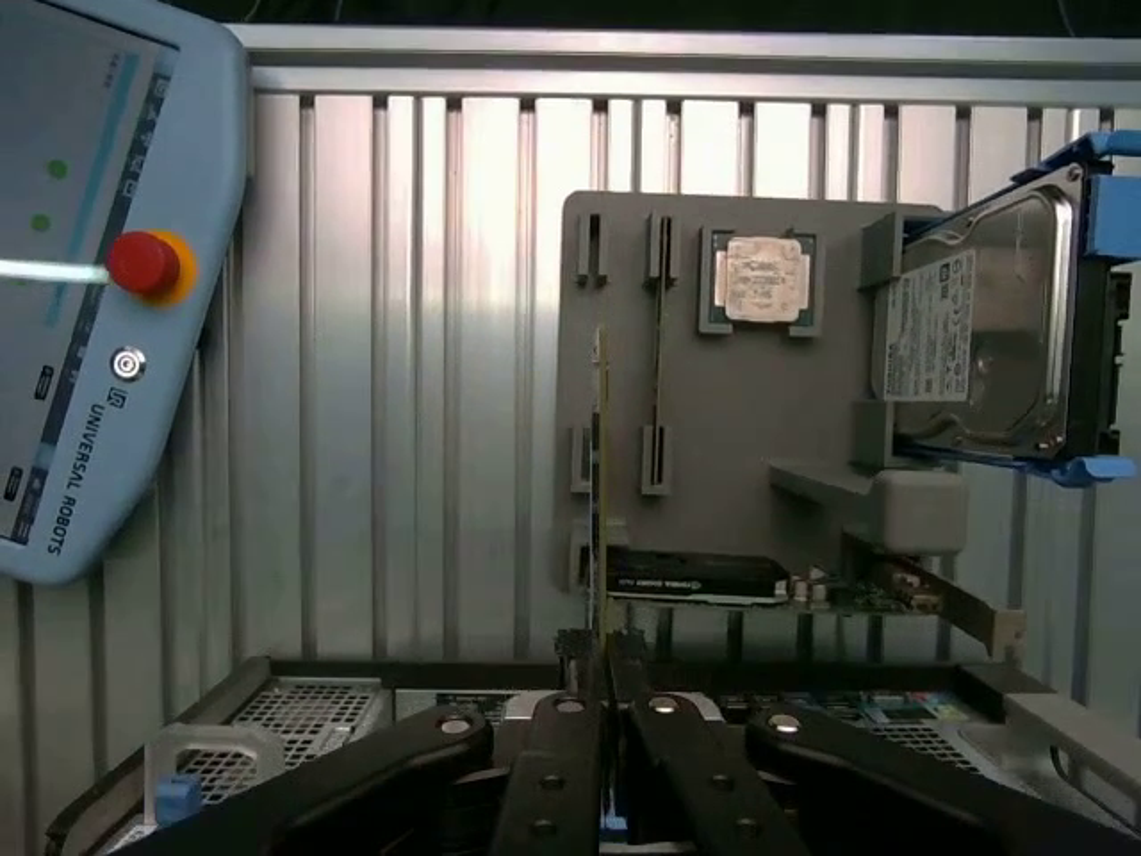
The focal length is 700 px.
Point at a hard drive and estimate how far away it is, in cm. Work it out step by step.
Pixel: (995, 325)
Edge pixels: (992, 454), (1007, 192)
Size in the image = √((1007 − 992)² + (454 − 192)²) = 262 px
Real size ≈ 10.1 cm
Depth = focal length × real size / size in the image = 700 × 10.1 / 262 = 27.0 cm
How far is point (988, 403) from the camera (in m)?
0.269
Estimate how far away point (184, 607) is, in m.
0.388
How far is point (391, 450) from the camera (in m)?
0.386
